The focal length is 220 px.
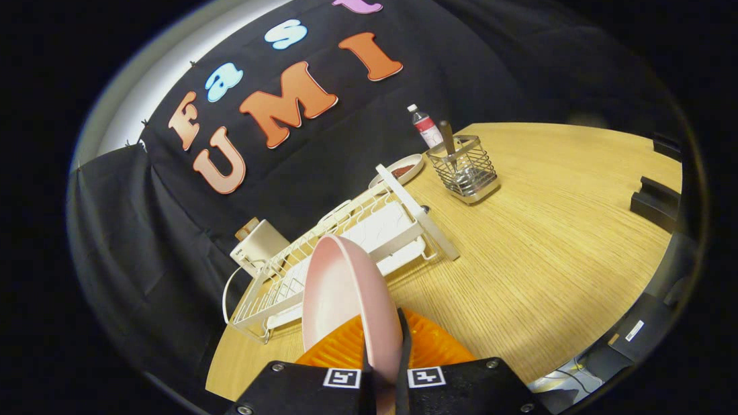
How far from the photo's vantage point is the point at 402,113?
745 mm

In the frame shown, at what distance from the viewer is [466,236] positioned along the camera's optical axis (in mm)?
271

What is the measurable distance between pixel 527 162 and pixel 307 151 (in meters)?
0.723

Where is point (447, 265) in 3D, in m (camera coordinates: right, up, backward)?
(0.095, -0.080, -0.247)

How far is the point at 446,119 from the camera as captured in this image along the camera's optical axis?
74.9 cm

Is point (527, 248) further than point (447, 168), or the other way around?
point (447, 168)

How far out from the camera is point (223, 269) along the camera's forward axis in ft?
2.876

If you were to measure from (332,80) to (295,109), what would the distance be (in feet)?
0.627

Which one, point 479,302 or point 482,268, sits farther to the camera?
point 482,268

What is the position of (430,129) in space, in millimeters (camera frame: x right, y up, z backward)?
(178, 267, -593)

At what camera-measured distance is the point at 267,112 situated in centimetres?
72.7

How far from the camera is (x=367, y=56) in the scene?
2.134 ft

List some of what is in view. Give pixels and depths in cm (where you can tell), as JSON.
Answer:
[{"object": "small bottle", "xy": [425, 126], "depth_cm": 59.3}, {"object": "small dish", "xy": [403, 170]}, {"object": "white dish rack", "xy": [385, 226], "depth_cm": 42.3}, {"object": "pink plate", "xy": [346, 299]}, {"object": "wooden tabletop", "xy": [551, 252], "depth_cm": 15.4}, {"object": "wire basket", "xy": [464, 168]}]

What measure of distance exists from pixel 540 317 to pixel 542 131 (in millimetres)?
463

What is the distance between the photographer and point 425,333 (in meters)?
0.095

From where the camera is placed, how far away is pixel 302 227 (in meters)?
0.920

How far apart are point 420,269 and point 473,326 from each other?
0.417ft

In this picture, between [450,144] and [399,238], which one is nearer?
[399,238]
